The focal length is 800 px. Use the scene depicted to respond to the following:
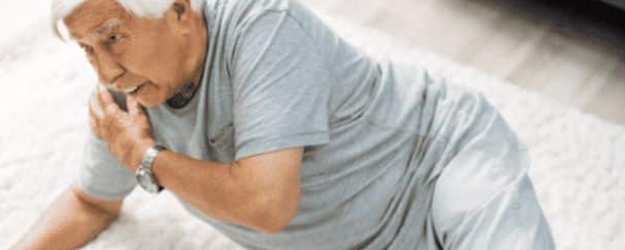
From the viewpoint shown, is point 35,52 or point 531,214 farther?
point 35,52

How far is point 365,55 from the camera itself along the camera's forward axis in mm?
1212

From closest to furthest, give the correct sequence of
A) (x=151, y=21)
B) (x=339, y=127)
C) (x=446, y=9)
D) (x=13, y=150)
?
1. (x=151, y=21)
2. (x=339, y=127)
3. (x=13, y=150)
4. (x=446, y=9)

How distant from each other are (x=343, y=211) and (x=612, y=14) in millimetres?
1403

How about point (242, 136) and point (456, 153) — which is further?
point (456, 153)

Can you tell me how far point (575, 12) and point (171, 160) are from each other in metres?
1.57

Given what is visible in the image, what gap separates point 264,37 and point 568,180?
3.12ft

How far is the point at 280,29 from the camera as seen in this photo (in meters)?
1.03

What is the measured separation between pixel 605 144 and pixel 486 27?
0.51m

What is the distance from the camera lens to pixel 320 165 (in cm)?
116

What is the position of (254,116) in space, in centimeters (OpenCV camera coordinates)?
(-7, -1, 101)

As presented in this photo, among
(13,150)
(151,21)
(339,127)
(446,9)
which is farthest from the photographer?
(446,9)

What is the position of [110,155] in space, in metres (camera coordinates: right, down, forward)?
(-0.31, 0.05, 1.23)

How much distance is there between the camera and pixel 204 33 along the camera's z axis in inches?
41.5

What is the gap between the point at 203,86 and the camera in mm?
1076

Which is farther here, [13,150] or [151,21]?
[13,150]

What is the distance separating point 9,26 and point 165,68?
3.78 feet

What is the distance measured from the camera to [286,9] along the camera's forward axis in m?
1.04

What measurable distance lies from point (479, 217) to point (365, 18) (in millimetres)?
1063

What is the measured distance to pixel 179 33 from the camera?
1.00 meters

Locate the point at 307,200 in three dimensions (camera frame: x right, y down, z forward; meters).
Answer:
(-0.01, 0.11, 1.21)

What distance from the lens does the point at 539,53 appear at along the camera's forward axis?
2.11 metres

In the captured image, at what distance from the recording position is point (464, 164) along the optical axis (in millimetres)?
1212
